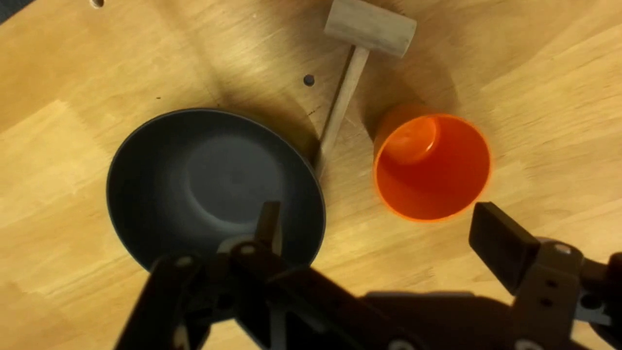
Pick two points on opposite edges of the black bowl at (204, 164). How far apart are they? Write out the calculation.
Real size ~ 16.5 cm
Edge pixels: (106, 190), (319, 185)
Size in the image = sqrt((319 - 106)**2 + (190 - 185)**2) = 213 px
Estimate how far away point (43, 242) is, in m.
0.385
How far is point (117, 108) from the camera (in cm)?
31.7
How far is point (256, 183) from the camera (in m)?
0.340
